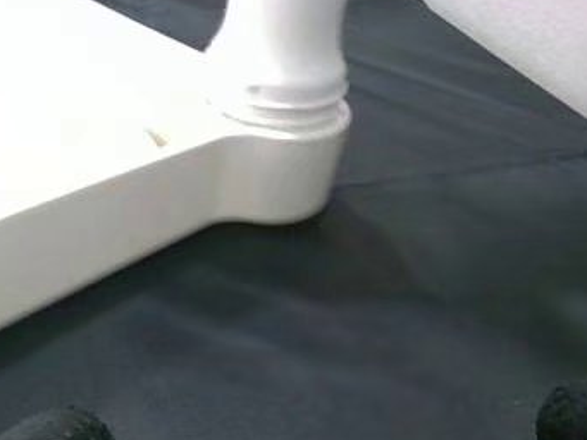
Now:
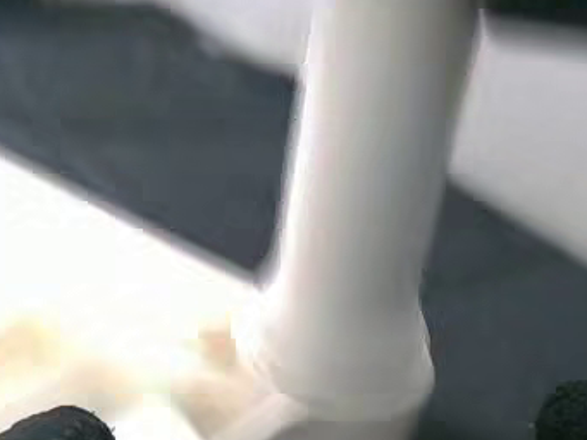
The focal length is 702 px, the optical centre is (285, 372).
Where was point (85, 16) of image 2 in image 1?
out of view
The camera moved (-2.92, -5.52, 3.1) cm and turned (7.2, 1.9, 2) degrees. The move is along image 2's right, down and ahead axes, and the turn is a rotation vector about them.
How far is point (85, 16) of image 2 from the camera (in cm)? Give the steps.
Match in image 1: out of view, so can't triangulate
Estimated depth ~ 75.0 cm
